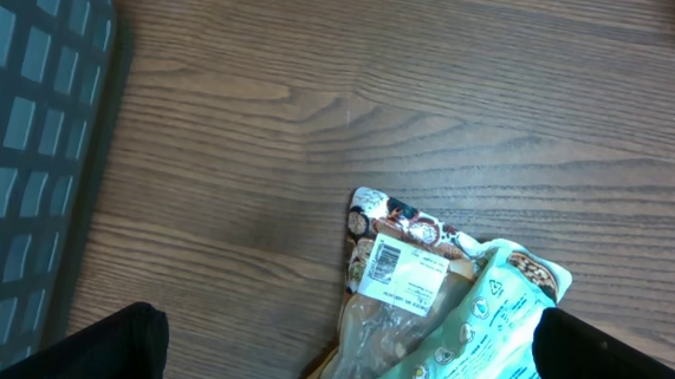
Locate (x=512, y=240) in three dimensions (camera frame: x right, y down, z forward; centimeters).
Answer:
(12.4, 3.6, 26.9)

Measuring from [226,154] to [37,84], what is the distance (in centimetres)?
11.7

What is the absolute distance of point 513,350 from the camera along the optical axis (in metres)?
0.226

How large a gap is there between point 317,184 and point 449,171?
96mm

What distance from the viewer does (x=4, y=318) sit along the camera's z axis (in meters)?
0.212

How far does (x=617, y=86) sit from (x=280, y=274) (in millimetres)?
280

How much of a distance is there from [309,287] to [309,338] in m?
0.036

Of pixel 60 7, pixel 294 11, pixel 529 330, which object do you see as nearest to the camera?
pixel 60 7

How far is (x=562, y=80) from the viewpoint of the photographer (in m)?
0.275

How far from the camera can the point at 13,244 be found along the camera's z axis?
0.208 m

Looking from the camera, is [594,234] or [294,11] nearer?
[594,234]

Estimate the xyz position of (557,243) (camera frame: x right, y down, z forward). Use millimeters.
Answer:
(156, 39, 267)

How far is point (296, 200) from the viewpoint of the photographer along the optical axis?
0.282m

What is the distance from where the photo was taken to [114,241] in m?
0.289

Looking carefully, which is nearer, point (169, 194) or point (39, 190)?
point (39, 190)

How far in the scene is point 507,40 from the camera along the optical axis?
11.01 inches

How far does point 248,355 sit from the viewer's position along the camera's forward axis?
0.276 metres
